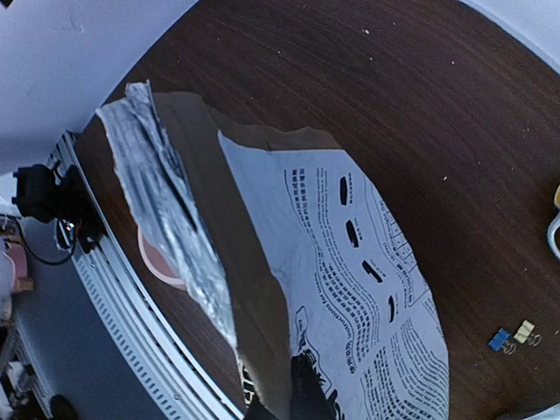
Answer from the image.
<question>Which of the point at <31, 127> and the point at <60, 134> is at the front, depth-wise?</question>
<answer>point at <31, 127></answer>
<question>I'd like the distance from the camera to the point at <353, 50>. Report lengths in mm. Number only.</question>
<answer>391</answer>
<question>Relative to the camera, is the point at <166, 360> nearer than the point at <467, 367>? Write 1 for yes and 0 for no.</question>
<answer>0</answer>
<question>how much farther is the point at <269, 117> compared to the point at <491, 167>
Report lengths in mm. Number only.</question>
<answer>95</answer>
